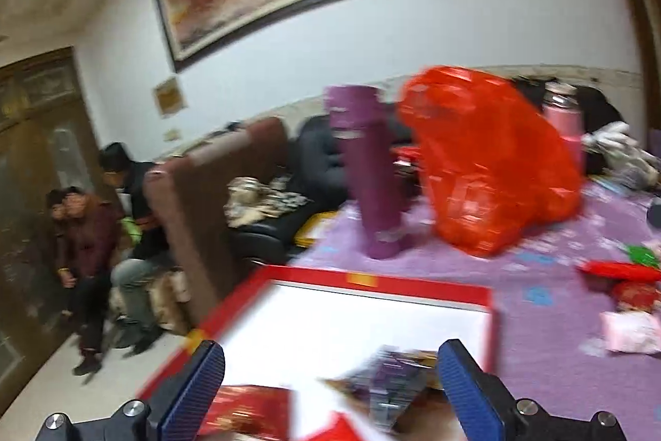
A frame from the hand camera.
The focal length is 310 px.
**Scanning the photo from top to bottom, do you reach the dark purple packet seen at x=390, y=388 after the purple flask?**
Yes

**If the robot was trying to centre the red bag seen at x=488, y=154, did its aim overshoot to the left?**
Yes

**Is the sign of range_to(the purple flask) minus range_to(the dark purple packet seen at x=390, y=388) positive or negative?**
Positive

